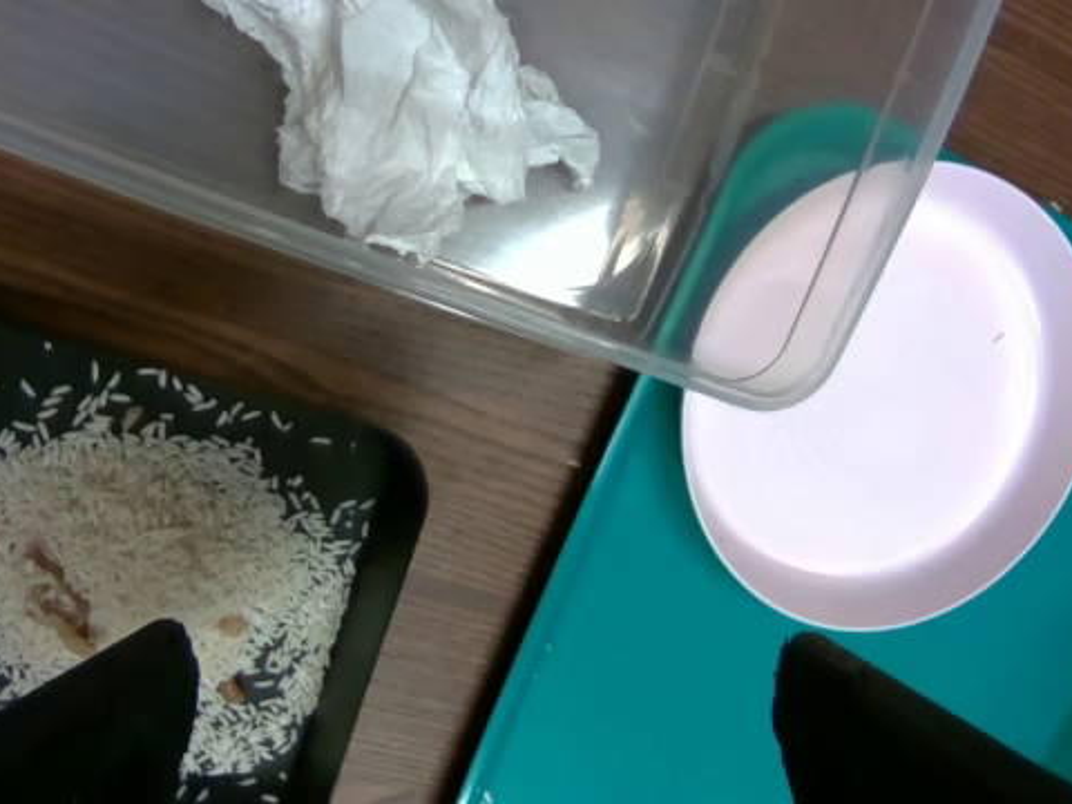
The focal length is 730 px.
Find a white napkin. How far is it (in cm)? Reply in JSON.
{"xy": [420, 126], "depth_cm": 21.1}
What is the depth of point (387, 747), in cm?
29.1
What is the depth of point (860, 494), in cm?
30.7
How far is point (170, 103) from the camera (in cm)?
23.3
